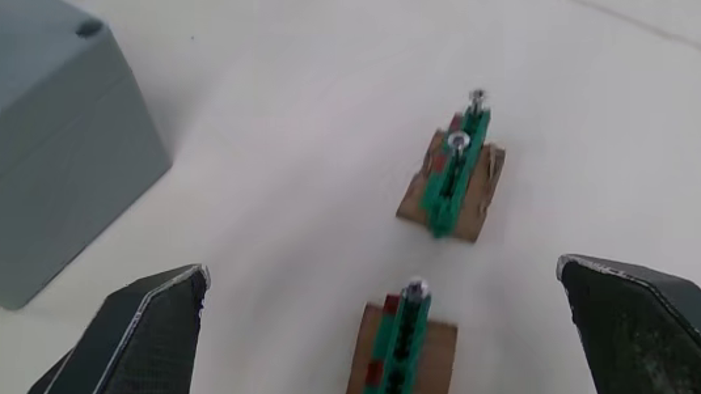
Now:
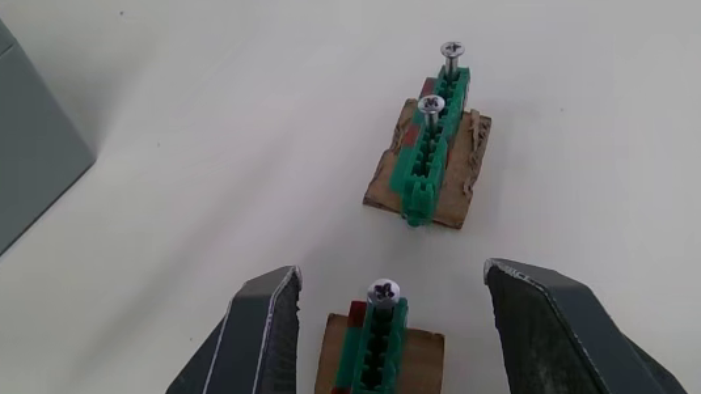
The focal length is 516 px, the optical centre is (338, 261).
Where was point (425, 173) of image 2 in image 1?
[450, 195]
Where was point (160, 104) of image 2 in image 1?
[227, 119]
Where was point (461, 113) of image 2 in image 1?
[481, 146]
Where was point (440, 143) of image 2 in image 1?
[464, 171]
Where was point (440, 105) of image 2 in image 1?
[466, 141]
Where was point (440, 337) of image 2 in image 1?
[454, 327]
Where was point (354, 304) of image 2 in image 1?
[389, 297]
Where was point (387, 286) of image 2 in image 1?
[418, 284]
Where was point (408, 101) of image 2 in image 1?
[437, 132]
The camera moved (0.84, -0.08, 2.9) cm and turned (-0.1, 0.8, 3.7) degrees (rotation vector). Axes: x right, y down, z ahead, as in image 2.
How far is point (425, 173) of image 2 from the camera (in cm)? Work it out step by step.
Same point in image 1: (450, 195)
Lens distortion: small
Corrected for the turn = (450, 195) rotated by (0.1, -0.8, -3.7) degrees = (438, 187)
Disparity in y = 187 − 173 = 14 px
Pixels from centre = 187 − 261 = -74 px
Depth = (focal length × move down − pixels from centre × move ahead) / disparity = (516 × (-0.08) − (-74) × 2.9) / 14 = (-41.28 − (-214.6)) / 14 = 173.32 / 14 = 12.4 cm
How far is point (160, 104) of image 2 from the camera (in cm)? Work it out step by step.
Same point in image 1: (227, 119)
Lens distortion: small
Corrected for the turn = (227, 119) rotated by (0.1, -0.8, -3.7) degrees = (210, 125)
Disparity in x = 210 − 160 = 50 px
Pixels from centre = 210 − 338 = -128 px
Depth = (focal length × move right − pixels from centre × move ahead) / disparity = (516 × 0.84 − (-128) × 2.9) / 50 = (433.44 − (-371.2)) / 50 = 804.64 / 50 = 16.1 cm
